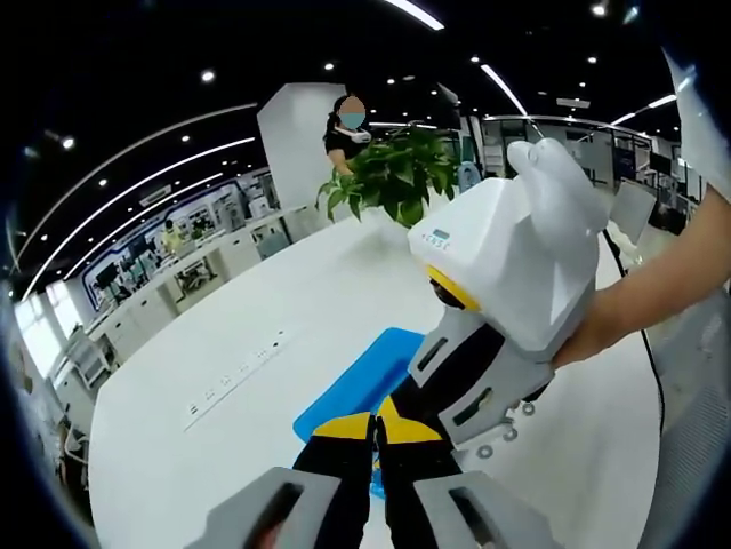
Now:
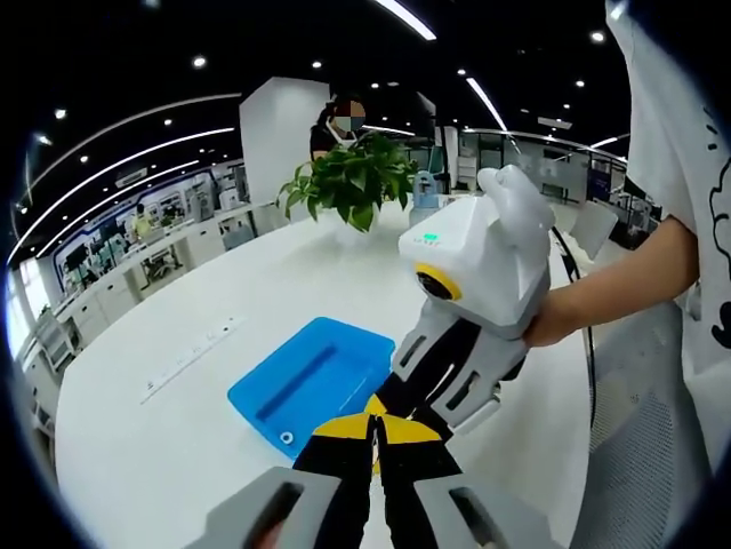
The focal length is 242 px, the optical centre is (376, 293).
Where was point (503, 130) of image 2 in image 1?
[523, 115]
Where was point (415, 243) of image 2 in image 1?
moved
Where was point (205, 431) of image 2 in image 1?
[263, 463]
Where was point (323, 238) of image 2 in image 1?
[367, 238]
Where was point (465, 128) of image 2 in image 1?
[485, 116]
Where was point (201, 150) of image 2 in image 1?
[224, 162]
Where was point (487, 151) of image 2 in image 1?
[510, 138]
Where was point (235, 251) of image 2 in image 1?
[274, 258]
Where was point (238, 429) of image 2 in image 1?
hidden
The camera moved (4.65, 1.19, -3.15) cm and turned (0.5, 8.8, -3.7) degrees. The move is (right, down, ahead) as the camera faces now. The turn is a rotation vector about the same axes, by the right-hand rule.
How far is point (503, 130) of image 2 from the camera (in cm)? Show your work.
In image 1: (523, 115)
Lens distortion: too large to triangulate
Estimated depth ~ 413.8 cm
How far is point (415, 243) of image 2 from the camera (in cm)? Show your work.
In image 1: it moved, so can't triangulate
Estimated depth ~ 12.0 cm
